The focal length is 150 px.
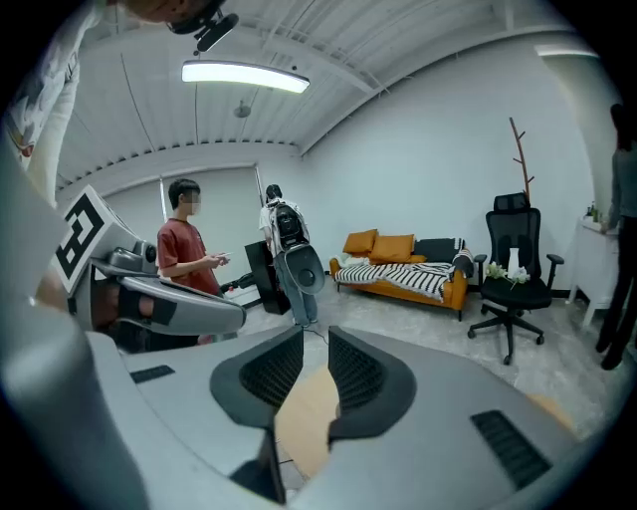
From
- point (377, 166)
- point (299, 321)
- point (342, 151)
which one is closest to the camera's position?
point (299, 321)

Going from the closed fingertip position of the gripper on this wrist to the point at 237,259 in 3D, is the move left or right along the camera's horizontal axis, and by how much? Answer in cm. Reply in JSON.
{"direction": "left", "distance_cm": 140.8}

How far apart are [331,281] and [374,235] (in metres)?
1.24

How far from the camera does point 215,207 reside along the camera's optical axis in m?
2.29

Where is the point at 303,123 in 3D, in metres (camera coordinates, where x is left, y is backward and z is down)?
(0.240, -2.162, -2.287)

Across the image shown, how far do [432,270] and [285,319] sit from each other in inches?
71.73

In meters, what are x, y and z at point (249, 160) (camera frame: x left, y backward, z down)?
(1.248, -2.406, -1.709)

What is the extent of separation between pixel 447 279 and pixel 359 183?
176.8cm

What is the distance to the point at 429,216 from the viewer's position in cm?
152.0

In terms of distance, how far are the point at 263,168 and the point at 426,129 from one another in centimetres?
266.4

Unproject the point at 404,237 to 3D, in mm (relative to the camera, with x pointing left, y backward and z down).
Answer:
(-1125, -1767, -199)

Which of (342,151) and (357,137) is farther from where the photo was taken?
(342,151)

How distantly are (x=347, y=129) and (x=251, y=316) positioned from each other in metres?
3.31

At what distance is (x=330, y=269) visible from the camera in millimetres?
2286

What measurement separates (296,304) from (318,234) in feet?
6.02

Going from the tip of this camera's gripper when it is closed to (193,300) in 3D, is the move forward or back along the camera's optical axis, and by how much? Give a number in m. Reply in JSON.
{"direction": "back", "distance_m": 0.023}

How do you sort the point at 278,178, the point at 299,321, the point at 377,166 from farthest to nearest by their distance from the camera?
the point at 278,178, the point at 377,166, the point at 299,321

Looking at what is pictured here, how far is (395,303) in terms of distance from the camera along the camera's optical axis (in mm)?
1614

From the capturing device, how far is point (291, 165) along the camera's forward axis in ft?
9.40

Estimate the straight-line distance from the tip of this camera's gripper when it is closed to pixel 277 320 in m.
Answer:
2.03

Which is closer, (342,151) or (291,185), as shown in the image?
(342,151)

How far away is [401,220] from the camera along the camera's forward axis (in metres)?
1.82

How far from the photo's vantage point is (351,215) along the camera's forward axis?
2.45 meters

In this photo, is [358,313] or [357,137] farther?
[357,137]

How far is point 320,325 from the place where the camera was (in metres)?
1.61

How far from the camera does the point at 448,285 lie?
1.02 metres

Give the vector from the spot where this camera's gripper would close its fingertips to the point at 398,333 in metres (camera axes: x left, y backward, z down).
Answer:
(-0.743, -1.059, 0.668)
